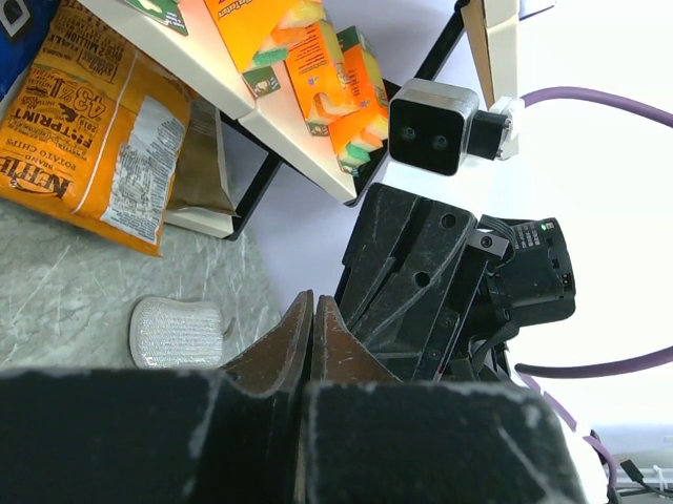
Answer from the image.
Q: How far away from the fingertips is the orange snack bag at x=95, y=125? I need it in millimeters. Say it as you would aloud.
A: three hundred fifty millimetres
